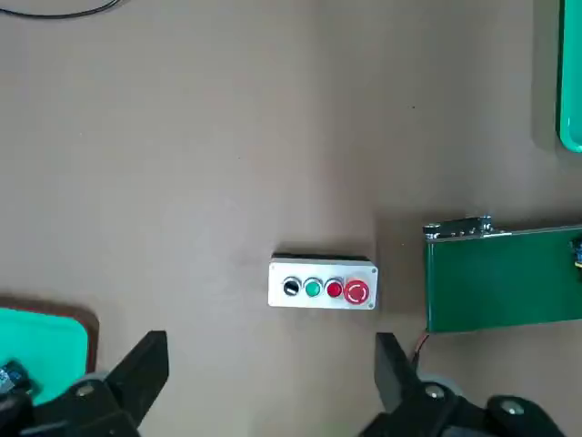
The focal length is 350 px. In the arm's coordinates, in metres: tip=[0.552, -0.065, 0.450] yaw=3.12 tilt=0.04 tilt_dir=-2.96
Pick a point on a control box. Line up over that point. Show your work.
Control box: pixel (323, 283)
Going straight down, the gripper lands at: (283, 221)
Error right in the image ≈ 0.062 m
Error up in the image ≈ -0.090 m
Image right, in the arm's axes = (cos(yaw), sin(yaw)) = (cos(3.12), sin(3.12)) = (-1.000, 0.022)
Image up, in the arm's axes = (-sin(yaw), cos(yaw)) = (-0.022, -1.000)
Move = error right × image right + error up × image up = 0.062 × (-1.000, 0.022) + (-0.090) × (-0.022, -1.000) = (-0.060, 0.091) m
Target = tip + move = (0.552, -0.065) + (-0.060, 0.091) = (0.492, 0.026) m
Length of the move = √((-0.060)² + 0.091²) = 0.109 m
Lined up before the move (within 0.02 m)? 0.109 ≥ 0.02, so no
